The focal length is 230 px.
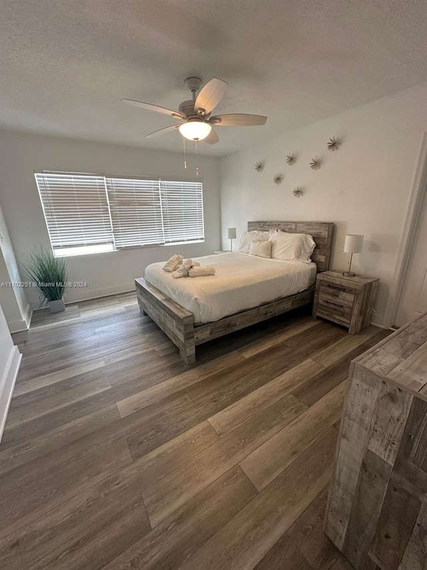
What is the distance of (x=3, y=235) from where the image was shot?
3.07 metres

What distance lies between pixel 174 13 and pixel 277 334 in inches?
112

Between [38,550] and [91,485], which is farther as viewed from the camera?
[91,485]

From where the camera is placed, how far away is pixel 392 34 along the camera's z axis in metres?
1.58

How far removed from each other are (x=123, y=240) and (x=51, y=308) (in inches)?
64.9

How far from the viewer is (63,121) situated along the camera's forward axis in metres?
2.88

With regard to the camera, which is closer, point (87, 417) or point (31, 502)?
point (31, 502)

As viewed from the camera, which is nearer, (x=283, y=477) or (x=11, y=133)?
(x=283, y=477)

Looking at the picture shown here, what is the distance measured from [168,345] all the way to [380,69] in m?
3.31

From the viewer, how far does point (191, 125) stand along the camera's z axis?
1982 millimetres

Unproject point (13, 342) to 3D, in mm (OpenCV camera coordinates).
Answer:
(-2396, 688, 2719)

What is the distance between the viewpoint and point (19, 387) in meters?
2.06

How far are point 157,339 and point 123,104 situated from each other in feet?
8.79

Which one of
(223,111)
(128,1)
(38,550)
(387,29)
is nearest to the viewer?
(38,550)

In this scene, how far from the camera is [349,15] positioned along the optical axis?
1.43 meters

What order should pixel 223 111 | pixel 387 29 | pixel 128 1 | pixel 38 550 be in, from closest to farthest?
pixel 38 550, pixel 128 1, pixel 387 29, pixel 223 111

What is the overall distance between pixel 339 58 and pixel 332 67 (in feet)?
0.38

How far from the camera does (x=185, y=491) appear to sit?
49.6 inches

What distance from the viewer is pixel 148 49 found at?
1.68 m

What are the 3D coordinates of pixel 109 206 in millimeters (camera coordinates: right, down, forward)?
(-1861, -1400, 4066)

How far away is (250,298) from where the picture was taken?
2566 mm

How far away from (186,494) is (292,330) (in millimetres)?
2047

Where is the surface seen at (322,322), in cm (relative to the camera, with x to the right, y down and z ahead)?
(145, 50, 302)
